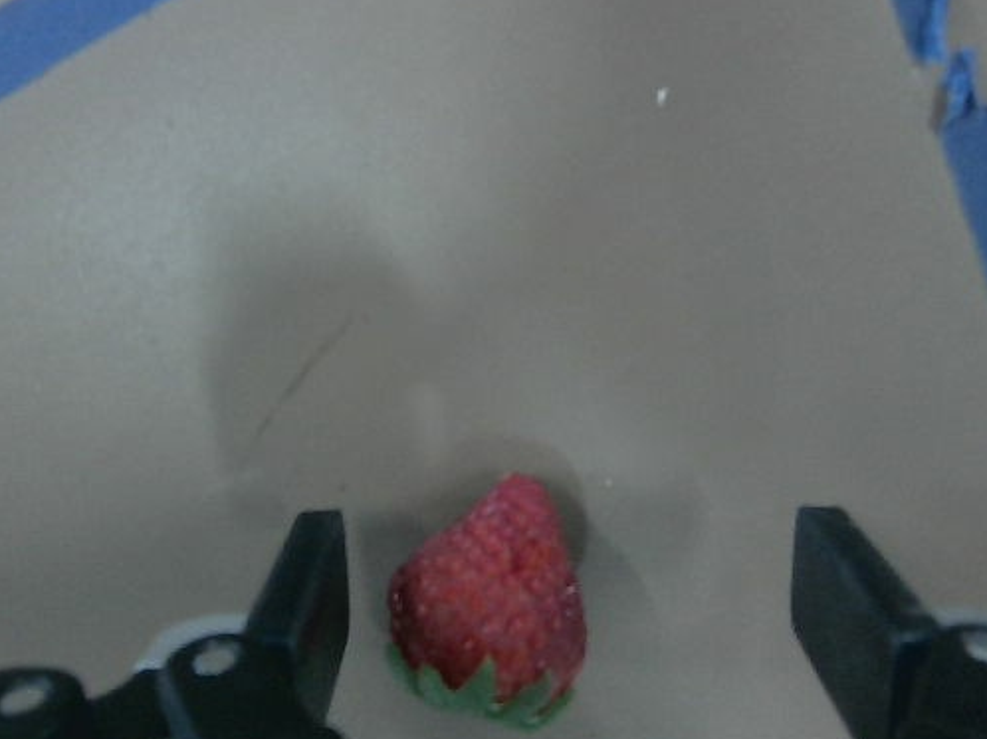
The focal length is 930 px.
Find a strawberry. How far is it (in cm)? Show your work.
Location: (484, 601)
Edges: (436, 536), (565, 696)
Size in pixels = sqrt((565 - 436)^2 + (696 - 536)^2) = 206 px
Real size ≈ 3.2 cm
Distance = focal length * real size / size in pixels = 930 * 3.2 / 206 = 14.4 cm
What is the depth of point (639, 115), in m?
0.14
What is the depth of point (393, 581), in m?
0.15
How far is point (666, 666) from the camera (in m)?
0.17
